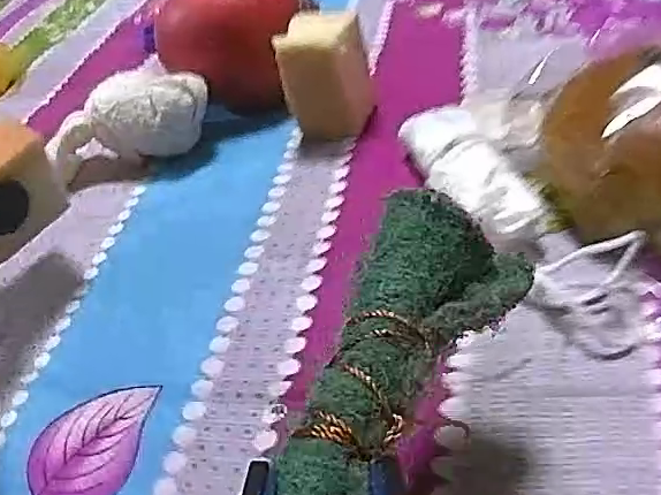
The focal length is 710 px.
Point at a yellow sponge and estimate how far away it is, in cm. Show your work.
Pixel: (320, 58)
Opposite edges: (283, 86), (367, 65)
Apparent span = √((367 - 283)² + (86 - 65)²) = 87 px
Physical span ≈ 3.6 cm
Depth = focal length · physical span / apparent span = 710 · 3.6 / 87 = 29.4 cm
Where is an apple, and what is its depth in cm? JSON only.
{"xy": [218, 27], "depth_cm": 29.8}
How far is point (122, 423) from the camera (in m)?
0.207
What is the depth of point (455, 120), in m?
0.256
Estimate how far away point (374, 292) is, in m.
0.133
